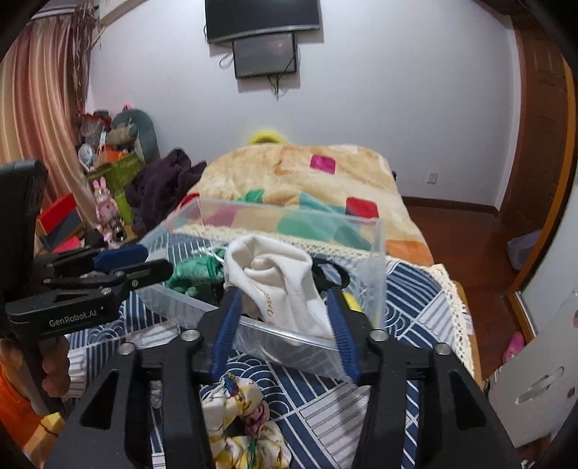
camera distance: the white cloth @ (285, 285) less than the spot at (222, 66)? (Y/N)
Y.

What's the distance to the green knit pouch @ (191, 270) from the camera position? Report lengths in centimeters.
About 20.3 centimeters from the camera.

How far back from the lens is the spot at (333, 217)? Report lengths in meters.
Approximately 0.255 meters.

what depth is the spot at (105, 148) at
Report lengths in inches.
Around 46.3 inches.

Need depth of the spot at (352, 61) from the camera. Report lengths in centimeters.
The depth is 101.2 centimeters.

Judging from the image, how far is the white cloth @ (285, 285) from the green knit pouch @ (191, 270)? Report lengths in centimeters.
approx 10.4 centimeters

